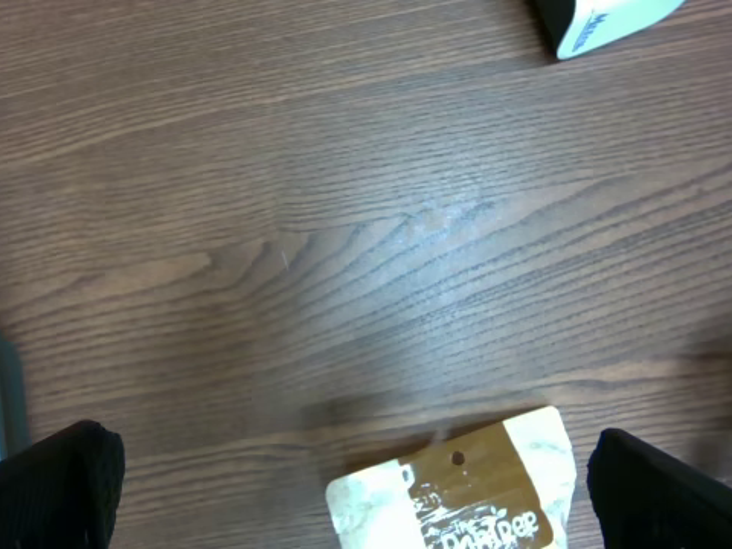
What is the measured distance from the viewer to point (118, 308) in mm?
314

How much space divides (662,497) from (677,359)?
29.7 centimetres

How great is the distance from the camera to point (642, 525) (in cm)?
8.1

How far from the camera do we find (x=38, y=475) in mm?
73

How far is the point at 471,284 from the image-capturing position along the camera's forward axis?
1.061ft

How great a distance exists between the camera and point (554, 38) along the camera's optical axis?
0.320 meters

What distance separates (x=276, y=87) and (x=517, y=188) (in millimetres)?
171

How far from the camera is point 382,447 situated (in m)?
0.317

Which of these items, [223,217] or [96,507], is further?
[223,217]

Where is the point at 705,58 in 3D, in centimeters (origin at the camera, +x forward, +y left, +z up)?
(33.5, -22.6, 14.4)

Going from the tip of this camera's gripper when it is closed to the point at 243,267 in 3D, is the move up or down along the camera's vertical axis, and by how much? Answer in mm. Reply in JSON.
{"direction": "up", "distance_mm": 38}

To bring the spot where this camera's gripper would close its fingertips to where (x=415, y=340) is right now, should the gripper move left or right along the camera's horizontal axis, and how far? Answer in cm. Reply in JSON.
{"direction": "right", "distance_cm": 3.6}

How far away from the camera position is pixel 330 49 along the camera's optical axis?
326 mm

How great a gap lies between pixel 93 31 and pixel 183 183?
12.0cm

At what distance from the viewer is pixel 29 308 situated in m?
0.312

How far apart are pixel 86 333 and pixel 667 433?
0.382m

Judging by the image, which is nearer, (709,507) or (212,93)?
(709,507)

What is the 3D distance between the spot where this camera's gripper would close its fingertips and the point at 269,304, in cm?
23.1

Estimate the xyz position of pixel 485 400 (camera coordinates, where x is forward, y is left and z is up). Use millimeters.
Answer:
(321, -77, -81)

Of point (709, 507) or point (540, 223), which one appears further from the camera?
point (540, 223)

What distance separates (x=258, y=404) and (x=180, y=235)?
12.0 centimetres

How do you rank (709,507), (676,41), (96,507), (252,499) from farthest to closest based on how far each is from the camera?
(676,41) > (252,499) > (96,507) > (709,507)

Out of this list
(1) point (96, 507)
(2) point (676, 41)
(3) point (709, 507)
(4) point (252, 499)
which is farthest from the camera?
(2) point (676, 41)

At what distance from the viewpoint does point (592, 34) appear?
1.004 ft

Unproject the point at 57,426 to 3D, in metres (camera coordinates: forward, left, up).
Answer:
(0.310, 0.199, -0.098)

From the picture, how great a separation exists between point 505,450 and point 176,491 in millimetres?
206

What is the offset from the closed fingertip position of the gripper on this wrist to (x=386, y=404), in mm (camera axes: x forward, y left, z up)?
(223, -17, -50)
